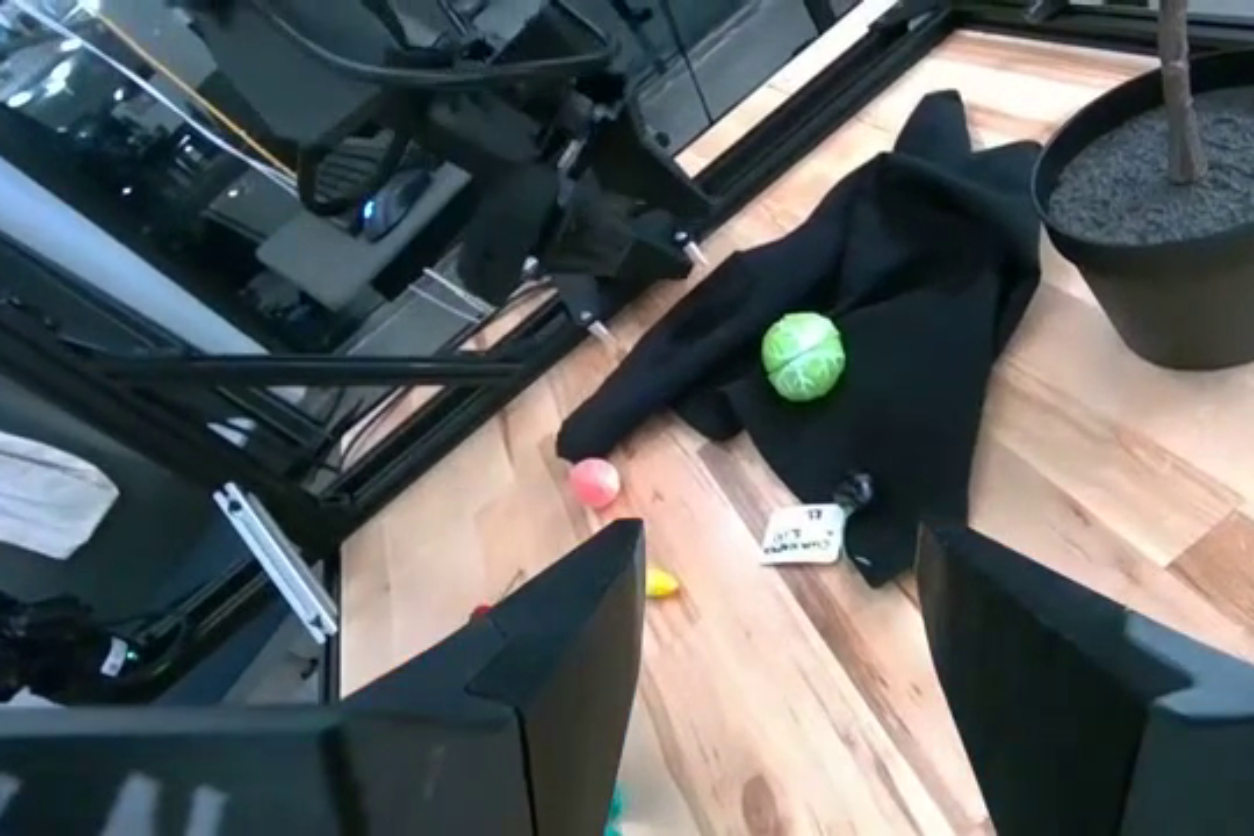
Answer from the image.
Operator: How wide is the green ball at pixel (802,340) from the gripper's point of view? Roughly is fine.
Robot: approximately 2 inches
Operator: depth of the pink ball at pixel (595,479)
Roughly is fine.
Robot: approximately 20 inches
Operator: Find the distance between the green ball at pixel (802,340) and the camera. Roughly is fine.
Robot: approximately 18 inches
